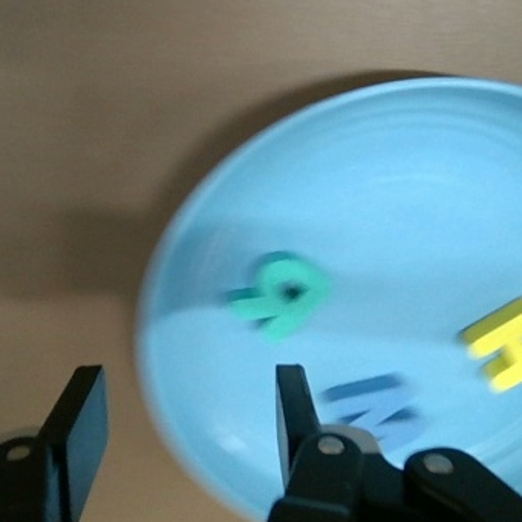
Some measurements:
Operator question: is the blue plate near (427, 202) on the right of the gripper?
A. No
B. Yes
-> B
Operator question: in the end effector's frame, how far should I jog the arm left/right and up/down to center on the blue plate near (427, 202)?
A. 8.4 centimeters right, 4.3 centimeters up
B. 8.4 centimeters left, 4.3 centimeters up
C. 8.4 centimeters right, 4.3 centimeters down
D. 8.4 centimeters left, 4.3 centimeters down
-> A
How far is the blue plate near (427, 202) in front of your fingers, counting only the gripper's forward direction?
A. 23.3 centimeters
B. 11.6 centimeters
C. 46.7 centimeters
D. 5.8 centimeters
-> D
